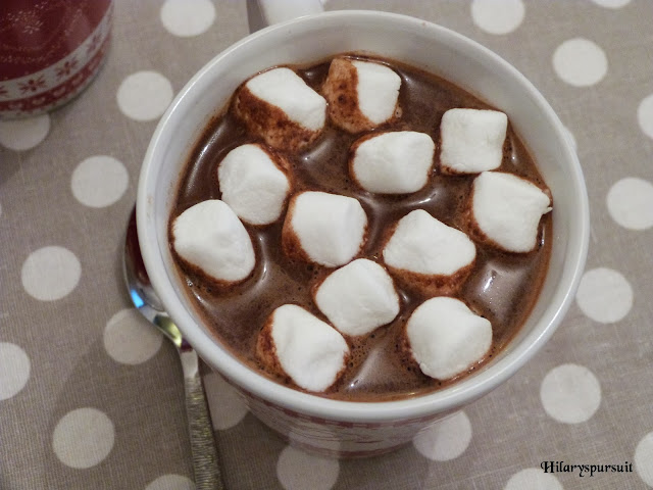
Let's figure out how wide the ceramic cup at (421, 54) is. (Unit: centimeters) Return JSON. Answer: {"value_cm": 10}
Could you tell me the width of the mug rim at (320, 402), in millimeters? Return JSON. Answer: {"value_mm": 93}
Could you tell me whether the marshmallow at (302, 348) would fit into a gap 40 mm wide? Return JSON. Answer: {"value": true}
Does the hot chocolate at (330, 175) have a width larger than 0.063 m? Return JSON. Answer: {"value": true}
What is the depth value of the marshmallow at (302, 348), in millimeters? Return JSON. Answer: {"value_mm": 229}
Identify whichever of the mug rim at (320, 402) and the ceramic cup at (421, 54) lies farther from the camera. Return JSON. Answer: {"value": "ceramic cup"}
